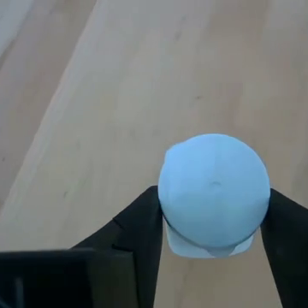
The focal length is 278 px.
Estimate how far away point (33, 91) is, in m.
0.214
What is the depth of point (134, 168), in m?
0.208
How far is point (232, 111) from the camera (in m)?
0.222
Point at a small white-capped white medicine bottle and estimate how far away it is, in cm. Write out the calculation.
Pixel: (213, 192)
Edges: (214, 134), (214, 258)
Apparent size = 258 - 134 = 124 px
Real size ≈ 4.3 cm
Distance = focal length * real size / apparent size = 278 * 4.3 / 124 = 9.6 cm
